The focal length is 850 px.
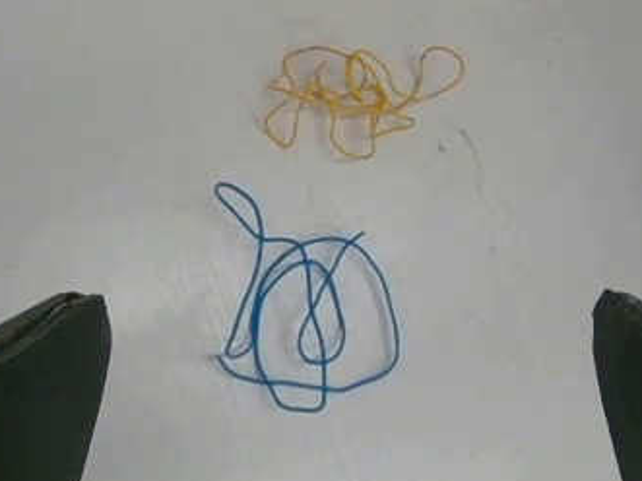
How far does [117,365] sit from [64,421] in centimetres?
24.5

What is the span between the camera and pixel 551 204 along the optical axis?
44.2 cm

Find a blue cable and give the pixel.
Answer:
(309, 317)

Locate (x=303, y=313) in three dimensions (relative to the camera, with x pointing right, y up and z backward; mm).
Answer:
(-8, -34, -396)

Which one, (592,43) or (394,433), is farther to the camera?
(592,43)

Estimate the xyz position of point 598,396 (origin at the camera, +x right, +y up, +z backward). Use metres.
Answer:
(0.146, -0.082, -0.439)

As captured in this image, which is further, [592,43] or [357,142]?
[592,43]

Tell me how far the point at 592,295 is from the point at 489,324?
0.209 feet

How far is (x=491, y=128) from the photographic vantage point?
0.435 m

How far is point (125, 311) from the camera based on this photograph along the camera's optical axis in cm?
37.2

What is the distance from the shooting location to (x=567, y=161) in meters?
0.447

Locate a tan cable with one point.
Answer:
[361,97]

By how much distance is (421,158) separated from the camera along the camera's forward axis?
0.422m

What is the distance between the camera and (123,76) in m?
0.381

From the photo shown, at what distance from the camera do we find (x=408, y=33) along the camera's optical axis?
1.396ft

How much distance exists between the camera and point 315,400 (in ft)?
1.292

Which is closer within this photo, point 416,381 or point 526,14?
point 416,381

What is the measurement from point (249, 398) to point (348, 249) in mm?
83

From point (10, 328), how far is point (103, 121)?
268 mm
